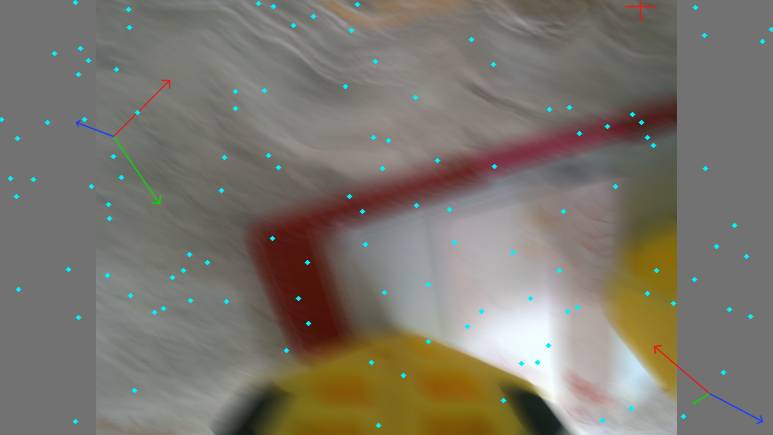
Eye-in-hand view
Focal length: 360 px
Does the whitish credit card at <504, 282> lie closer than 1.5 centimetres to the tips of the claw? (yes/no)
No
